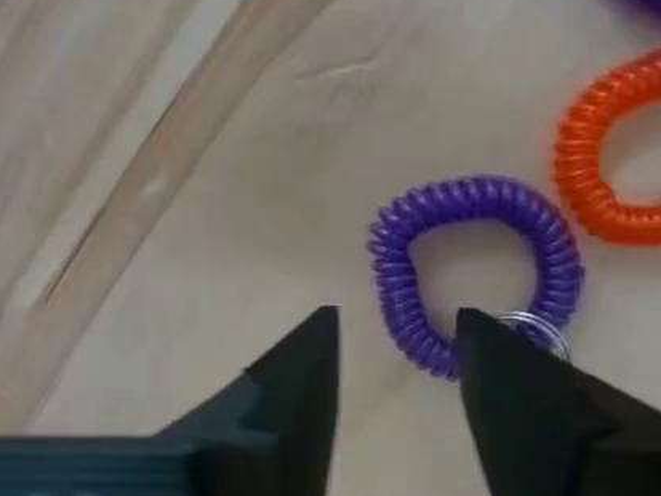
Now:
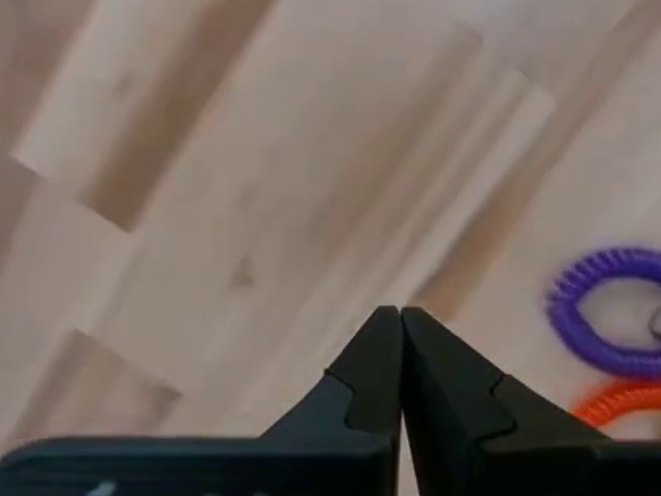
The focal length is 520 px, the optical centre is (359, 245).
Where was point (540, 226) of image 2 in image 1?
out of view
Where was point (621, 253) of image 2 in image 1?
out of view
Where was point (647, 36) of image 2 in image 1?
out of view
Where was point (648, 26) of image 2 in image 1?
out of view
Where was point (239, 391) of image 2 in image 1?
[31, 22]
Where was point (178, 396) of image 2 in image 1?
out of view
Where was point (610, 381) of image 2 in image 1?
[644, 52]
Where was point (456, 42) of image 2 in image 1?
out of view
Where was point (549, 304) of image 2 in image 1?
out of view
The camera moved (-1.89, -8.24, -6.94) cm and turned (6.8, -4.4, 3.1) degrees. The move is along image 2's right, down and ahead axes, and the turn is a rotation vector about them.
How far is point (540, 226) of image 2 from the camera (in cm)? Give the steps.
Match in image 1: out of view, so can't triangulate
Depth by eye ≈ 17.4 cm
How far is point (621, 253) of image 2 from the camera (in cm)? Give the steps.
Match in image 1: out of view, so can't triangulate
Depth by eye ≈ 17.5 cm
